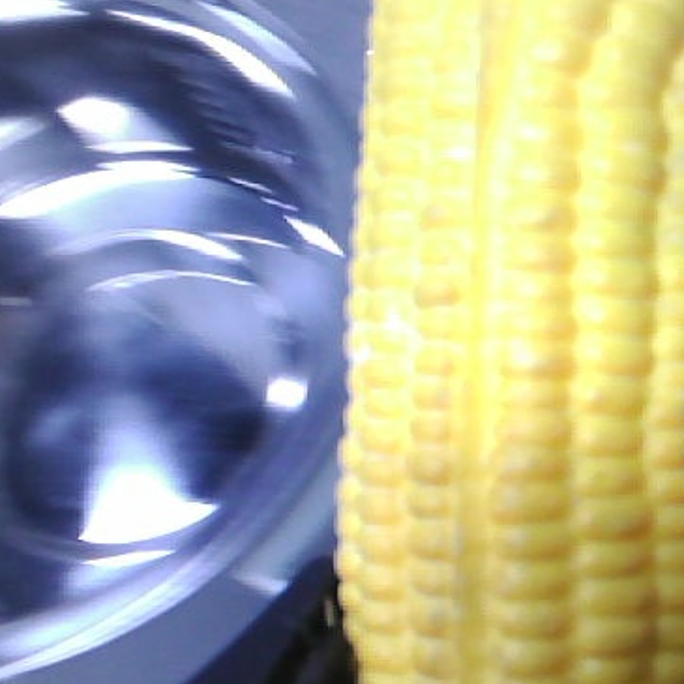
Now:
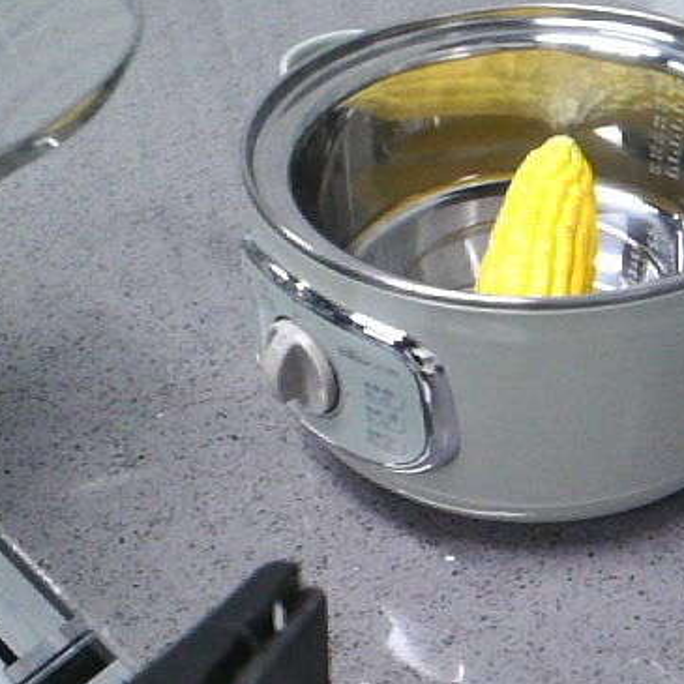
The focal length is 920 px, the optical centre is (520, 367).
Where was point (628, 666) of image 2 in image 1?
out of view
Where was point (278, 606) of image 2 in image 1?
on the gripper
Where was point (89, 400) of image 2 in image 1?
out of view
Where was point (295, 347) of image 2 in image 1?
out of view
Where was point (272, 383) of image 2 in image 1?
out of view
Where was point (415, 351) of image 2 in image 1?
out of view
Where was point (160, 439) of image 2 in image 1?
out of view
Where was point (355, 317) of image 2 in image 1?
out of view
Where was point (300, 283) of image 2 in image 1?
out of view
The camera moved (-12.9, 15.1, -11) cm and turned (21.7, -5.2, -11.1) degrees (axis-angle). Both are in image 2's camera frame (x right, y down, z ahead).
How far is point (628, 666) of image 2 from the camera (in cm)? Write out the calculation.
Match in image 1: out of view, so can't triangulate
Depth by eye: about 35.3 cm
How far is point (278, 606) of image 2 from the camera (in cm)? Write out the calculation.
Match in image 1: it moves with the camera, so can't triangulate
Depth by eye: about 9.9 cm
